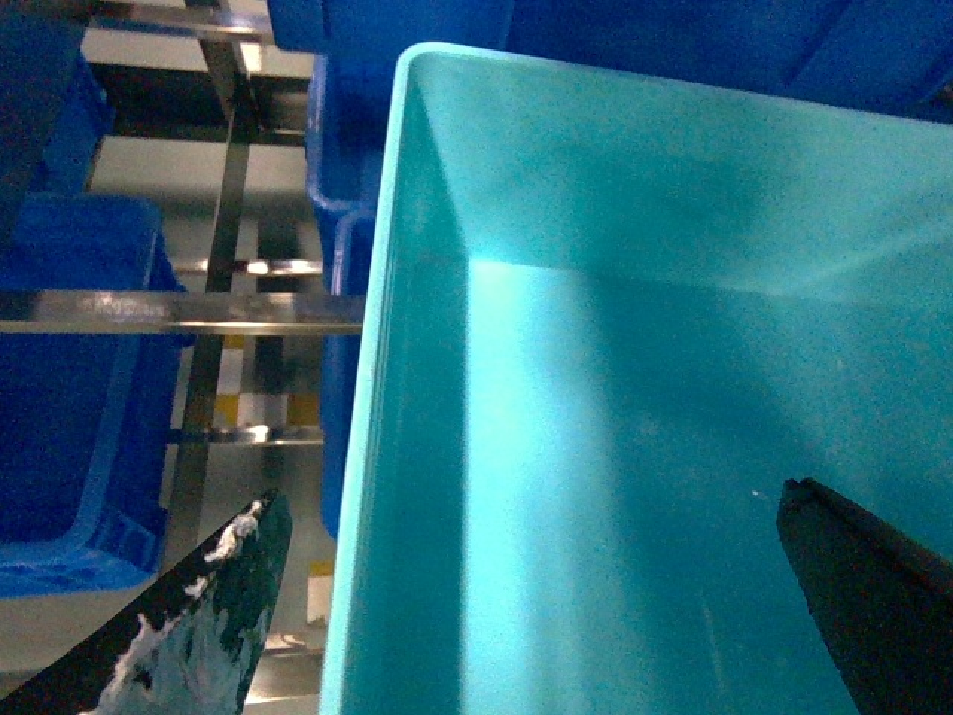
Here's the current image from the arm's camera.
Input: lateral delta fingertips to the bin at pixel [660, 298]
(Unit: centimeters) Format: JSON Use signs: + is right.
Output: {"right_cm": 8.1}
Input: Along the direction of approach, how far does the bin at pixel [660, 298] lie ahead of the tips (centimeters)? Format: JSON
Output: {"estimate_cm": 21.1}
